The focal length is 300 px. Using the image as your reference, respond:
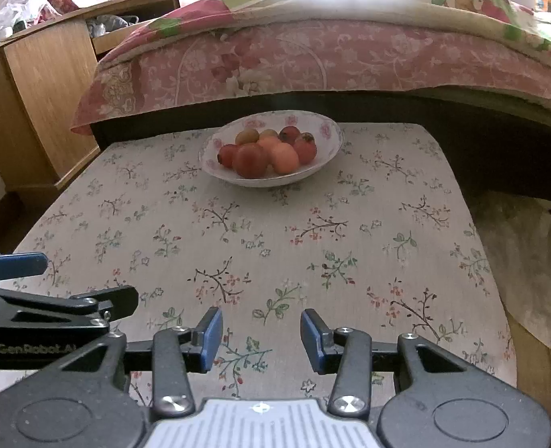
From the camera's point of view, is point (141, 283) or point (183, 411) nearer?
point (183, 411)

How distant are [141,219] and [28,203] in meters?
0.991

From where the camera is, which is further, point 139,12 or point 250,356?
point 139,12

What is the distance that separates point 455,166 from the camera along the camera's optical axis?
1.425 feet

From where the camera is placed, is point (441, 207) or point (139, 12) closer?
point (441, 207)

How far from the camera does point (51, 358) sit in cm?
8.2

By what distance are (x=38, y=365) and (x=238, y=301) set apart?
0.171 metres

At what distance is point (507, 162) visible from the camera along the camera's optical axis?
0.400 m

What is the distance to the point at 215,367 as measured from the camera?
7.75 inches

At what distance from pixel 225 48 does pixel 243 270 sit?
0.354 m

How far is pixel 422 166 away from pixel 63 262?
455 millimetres

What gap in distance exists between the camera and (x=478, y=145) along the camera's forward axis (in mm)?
401

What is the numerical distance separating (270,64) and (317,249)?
302 mm

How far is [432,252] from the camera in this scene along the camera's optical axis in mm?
242

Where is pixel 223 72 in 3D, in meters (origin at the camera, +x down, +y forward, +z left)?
(-0.241, 0.425, 0.078)

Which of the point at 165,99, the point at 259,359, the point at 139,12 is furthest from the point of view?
the point at 139,12

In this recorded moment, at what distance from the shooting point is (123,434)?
0.040 m

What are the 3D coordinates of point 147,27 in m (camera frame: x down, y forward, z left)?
(-0.350, 0.408, 0.217)

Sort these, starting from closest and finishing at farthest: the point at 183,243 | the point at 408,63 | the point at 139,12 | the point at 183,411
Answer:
the point at 183,411
the point at 183,243
the point at 408,63
the point at 139,12

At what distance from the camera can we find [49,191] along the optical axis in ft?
2.559

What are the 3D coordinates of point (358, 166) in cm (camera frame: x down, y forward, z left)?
(-7.0, 35.2, -10.1)

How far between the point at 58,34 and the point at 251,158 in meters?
0.898

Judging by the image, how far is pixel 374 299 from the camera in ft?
0.722
